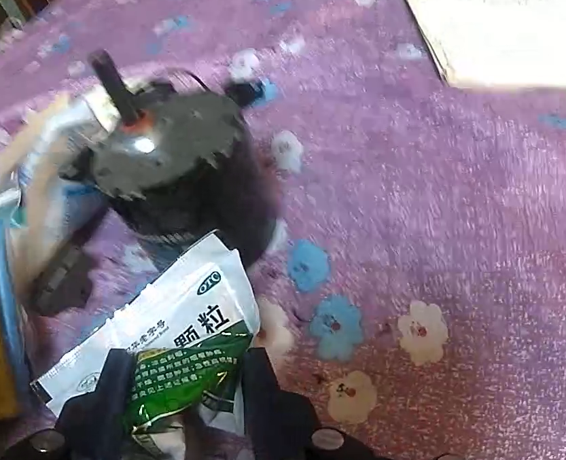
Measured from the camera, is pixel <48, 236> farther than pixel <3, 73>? no
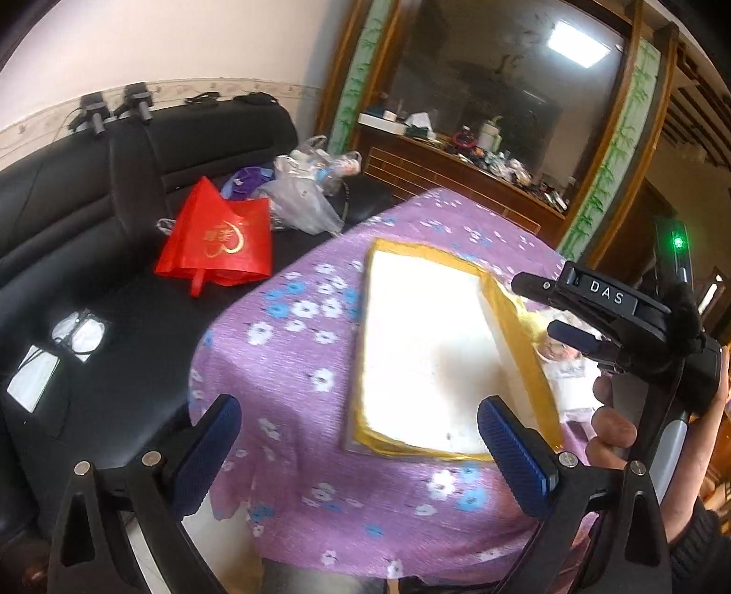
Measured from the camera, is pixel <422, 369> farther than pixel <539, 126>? no
